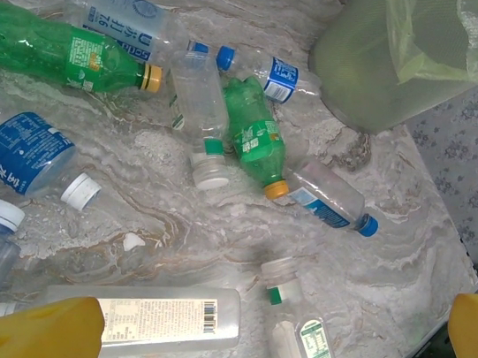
- A robot reported the green bottle @ (26, 43) as the more distant object compared with the blue cap @ (226, 54). Was that report accurate?
- no
- Which way, rightward or leftward in the camera's view, must the yellow cap @ (277, 189) be slid to knock into the green bottle @ (26, 43)?
- leftward
- Moving from the yellow cap @ (277, 189) to the green bottle @ (26, 43), does the horizontal pixel coordinate increase?
- no
- A robot must accept the correct claim about distance to the camera. Which does it accept: the blue cap @ (226, 54) is nearer or the green bottle @ (26, 43) is nearer?
- the green bottle is nearer
